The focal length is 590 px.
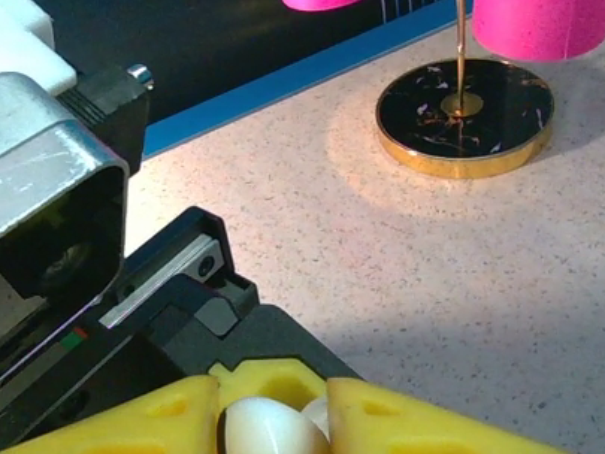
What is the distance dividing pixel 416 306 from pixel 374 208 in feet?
0.341

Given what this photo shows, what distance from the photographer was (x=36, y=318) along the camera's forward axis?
0.092m

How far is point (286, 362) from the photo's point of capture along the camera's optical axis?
12.3 centimetres

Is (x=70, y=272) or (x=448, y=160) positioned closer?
(x=70, y=272)

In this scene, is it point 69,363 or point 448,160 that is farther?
point 448,160

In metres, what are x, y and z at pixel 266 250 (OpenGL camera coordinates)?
(-0.030, -0.018, -0.484)

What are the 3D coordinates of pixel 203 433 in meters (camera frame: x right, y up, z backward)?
(-0.012, -0.025, -0.073)

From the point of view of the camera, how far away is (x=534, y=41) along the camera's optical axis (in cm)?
34.8

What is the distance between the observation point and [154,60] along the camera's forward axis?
0.616m

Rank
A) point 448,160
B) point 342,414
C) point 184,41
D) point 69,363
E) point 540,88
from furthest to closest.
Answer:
1. point 184,41
2. point 540,88
3. point 448,160
4. point 69,363
5. point 342,414

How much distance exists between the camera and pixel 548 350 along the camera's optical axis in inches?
15.13

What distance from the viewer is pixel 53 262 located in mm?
85

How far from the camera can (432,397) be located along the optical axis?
0.376 meters

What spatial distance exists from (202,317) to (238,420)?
0.044m

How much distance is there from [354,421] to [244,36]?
623 mm

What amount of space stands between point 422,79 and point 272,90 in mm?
174

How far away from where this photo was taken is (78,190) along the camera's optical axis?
7.8 cm

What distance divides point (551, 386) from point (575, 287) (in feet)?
0.258

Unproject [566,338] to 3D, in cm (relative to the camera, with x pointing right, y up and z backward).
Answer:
(16.8, -7.0, -38.8)

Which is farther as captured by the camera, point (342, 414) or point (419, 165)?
point (419, 165)

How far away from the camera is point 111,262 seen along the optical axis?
9.9 cm

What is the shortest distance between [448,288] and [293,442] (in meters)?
0.360

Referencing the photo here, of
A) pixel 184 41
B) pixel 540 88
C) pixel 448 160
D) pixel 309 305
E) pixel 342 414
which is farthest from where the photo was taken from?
pixel 184 41
